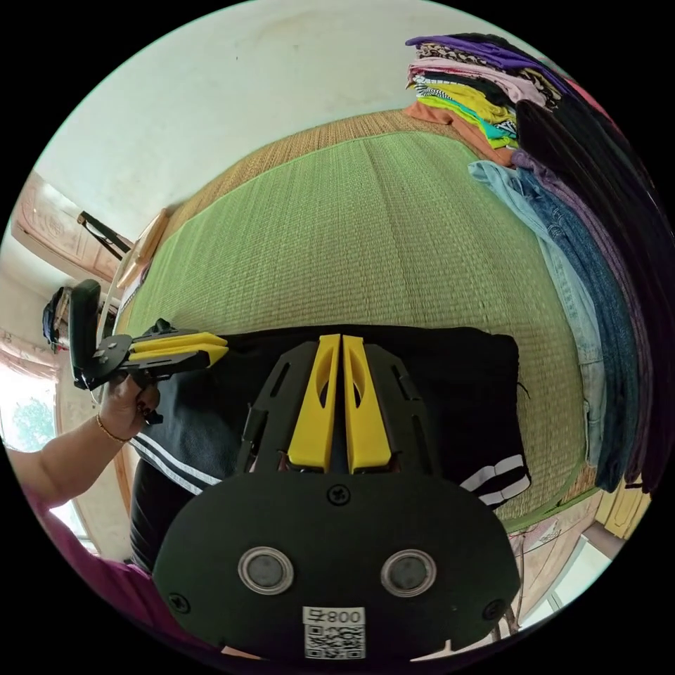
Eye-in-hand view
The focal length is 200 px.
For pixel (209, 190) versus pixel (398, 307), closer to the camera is pixel (398, 307).
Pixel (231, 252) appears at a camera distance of 39 centimetres.
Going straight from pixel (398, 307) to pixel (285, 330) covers 16 centimetres.
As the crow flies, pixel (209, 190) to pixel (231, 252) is 60 centimetres.
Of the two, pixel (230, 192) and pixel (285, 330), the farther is pixel (230, 192).
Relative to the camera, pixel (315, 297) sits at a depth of 28 centimetres.
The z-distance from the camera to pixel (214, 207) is 51 centimetres.
